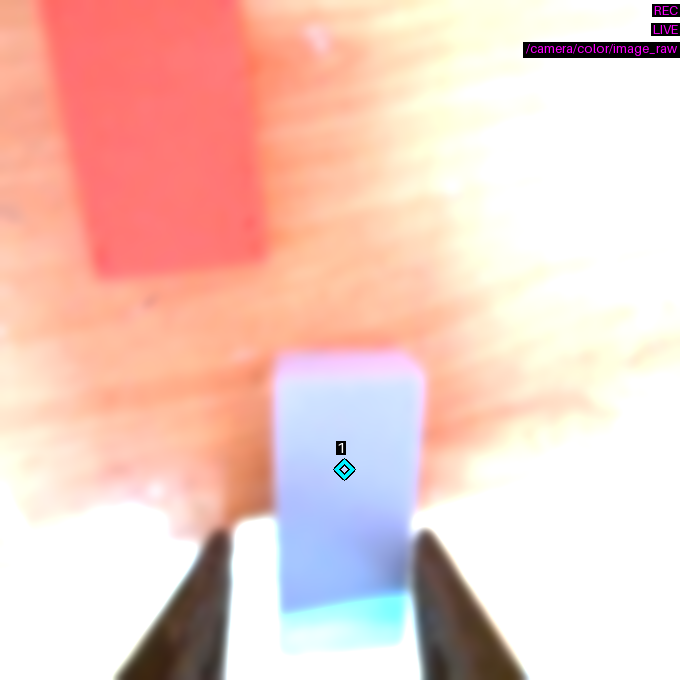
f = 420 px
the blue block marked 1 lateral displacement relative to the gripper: right 0.4 cm
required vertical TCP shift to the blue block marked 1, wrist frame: up 2.8 cm
